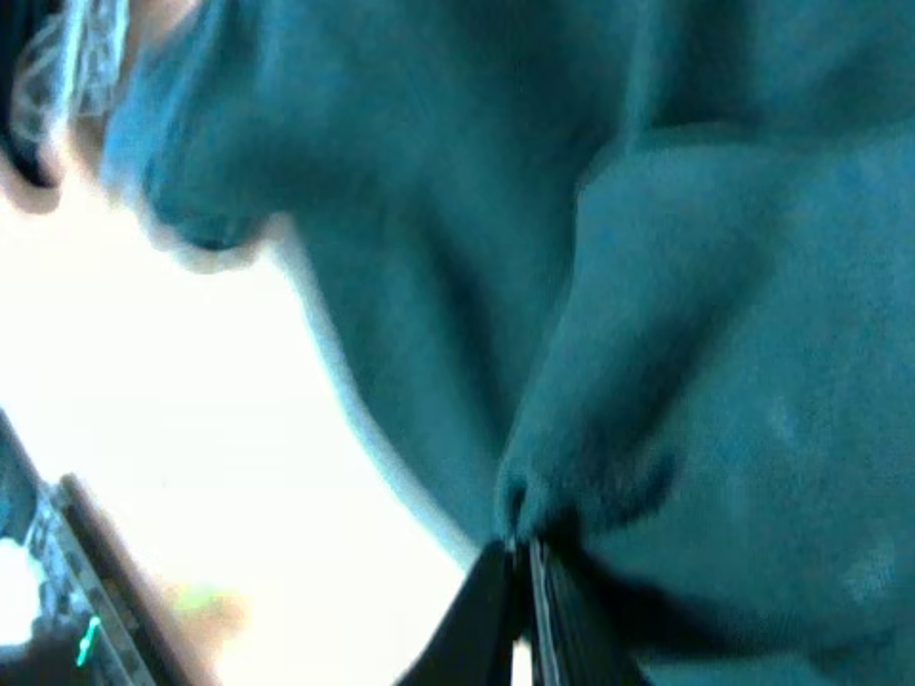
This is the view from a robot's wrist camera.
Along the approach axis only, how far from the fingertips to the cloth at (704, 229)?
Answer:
2.1 inches
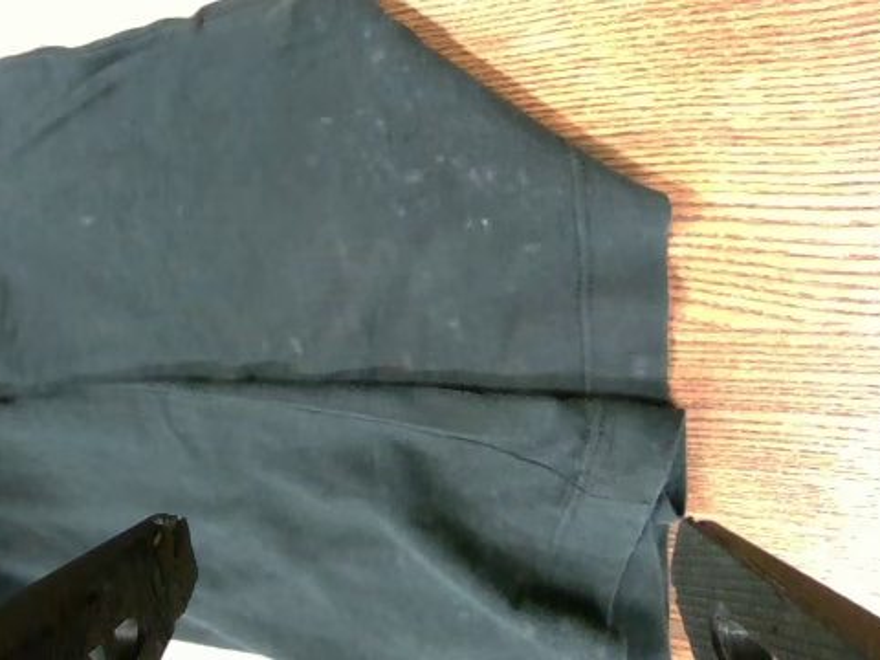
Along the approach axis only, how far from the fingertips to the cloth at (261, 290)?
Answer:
4.9 inches
